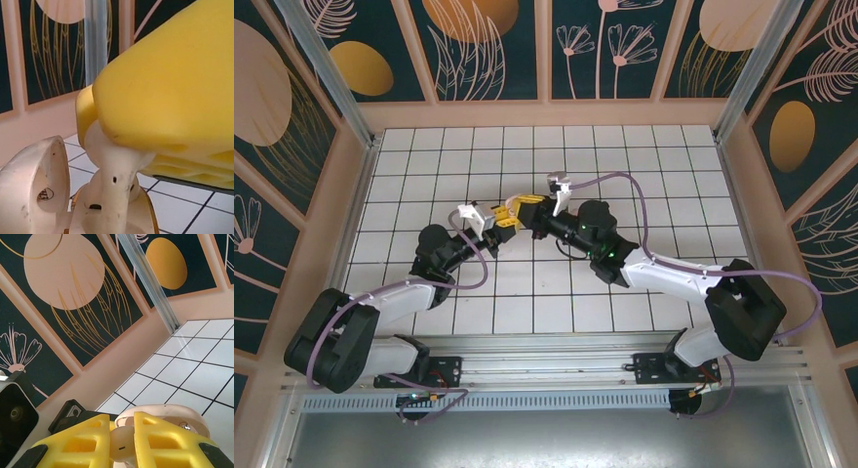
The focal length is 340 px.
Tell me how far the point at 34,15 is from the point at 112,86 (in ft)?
2.272

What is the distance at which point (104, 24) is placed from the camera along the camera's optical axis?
0.855m

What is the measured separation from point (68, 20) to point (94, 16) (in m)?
0.080

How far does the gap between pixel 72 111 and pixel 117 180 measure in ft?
2.634

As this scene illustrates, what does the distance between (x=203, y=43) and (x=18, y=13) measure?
0.672 metres

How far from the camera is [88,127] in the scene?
0.270 ft

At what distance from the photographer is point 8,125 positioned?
0.687 metres

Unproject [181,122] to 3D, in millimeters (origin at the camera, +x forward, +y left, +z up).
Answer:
(63, -12, -1)

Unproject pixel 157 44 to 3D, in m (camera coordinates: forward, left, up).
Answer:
(0.066, -0.008, 0.014)

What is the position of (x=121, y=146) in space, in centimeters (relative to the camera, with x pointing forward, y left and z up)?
(7.0, -0.1, -0.6)

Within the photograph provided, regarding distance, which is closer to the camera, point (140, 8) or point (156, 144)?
point (156, 144)

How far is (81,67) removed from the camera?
2.847 feet

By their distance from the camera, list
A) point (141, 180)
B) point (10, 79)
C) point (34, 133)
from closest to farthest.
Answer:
point (141, 180), point (10, 79), point (34, 133)

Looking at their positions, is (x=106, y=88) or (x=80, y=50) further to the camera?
(x=80, y=50)

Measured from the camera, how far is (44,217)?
3.04 inches

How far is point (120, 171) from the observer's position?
6.9 centimetres

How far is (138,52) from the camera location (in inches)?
2.70

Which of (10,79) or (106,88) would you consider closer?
(106,88)

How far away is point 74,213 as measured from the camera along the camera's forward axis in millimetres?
83

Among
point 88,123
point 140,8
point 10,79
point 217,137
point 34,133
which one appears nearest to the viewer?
point 217,137

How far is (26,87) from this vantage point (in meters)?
0.716

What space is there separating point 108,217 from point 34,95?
69.6cm
